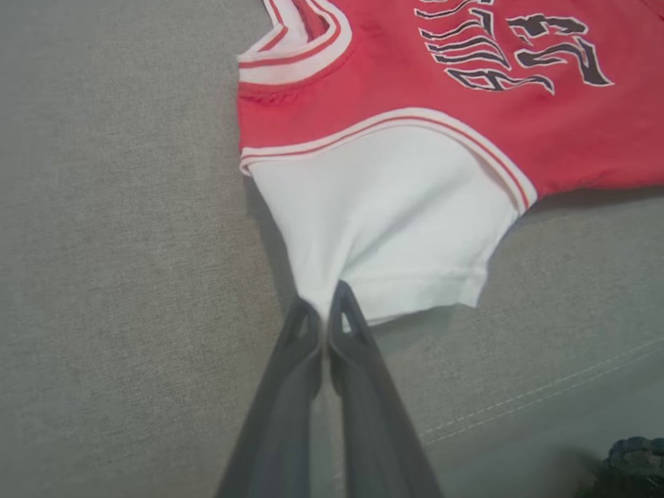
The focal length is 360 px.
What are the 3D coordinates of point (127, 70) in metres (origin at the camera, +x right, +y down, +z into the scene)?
(-0.133, -0.117, 0.234)

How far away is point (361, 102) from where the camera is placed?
8.95 inches

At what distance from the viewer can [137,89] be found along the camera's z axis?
0.745 feet

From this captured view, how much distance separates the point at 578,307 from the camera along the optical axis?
0.682 feet

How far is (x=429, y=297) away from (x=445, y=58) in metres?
0.190

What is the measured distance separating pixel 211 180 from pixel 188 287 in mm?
63

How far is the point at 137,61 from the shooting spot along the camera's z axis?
239mm

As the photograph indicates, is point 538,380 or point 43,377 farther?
point 538,380

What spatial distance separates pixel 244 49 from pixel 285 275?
0.172 metres

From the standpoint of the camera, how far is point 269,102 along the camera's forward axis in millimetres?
225

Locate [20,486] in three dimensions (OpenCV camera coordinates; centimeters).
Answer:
(-13.5, 10.3, 14.2)

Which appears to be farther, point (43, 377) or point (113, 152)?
point (113, 152)

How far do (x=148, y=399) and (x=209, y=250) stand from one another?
0.077 metres

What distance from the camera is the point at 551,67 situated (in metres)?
0.262

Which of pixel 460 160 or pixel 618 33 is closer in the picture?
pixel 460 160

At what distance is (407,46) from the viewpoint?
259mm

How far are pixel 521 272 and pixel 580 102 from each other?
141mm

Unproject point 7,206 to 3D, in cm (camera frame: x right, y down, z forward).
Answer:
(-17.3, -2.3, 18.6)

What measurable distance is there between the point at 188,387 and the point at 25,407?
2.84 inches

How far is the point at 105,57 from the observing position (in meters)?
0.238

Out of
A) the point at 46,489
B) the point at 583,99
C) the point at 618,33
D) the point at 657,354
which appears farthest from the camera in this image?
the point at 618,33

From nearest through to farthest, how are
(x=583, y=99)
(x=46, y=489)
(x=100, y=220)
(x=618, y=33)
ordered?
(x=46, y=489), (x=100, y=220), (x=583, y=99), (x=618, y=33)

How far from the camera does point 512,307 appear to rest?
0.657 ft
